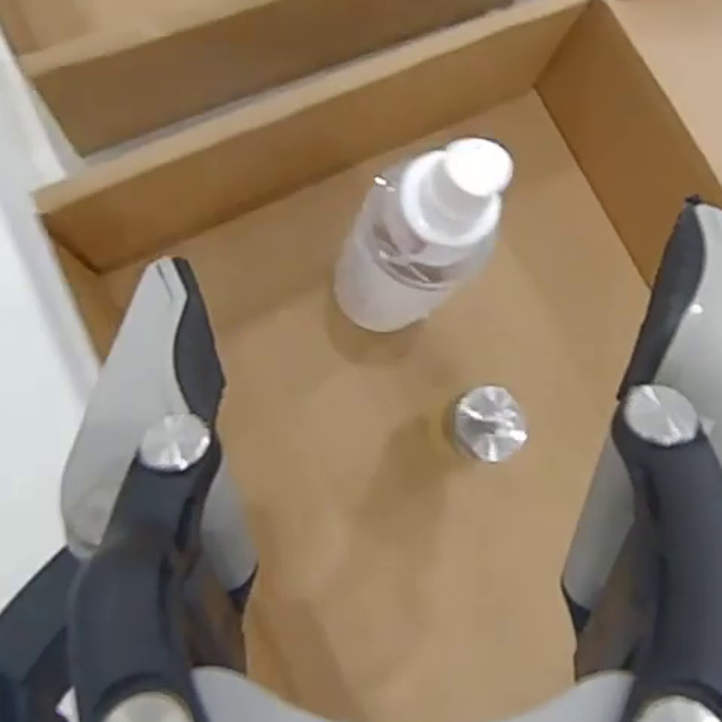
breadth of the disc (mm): 27
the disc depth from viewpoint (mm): 240
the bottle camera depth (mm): 185
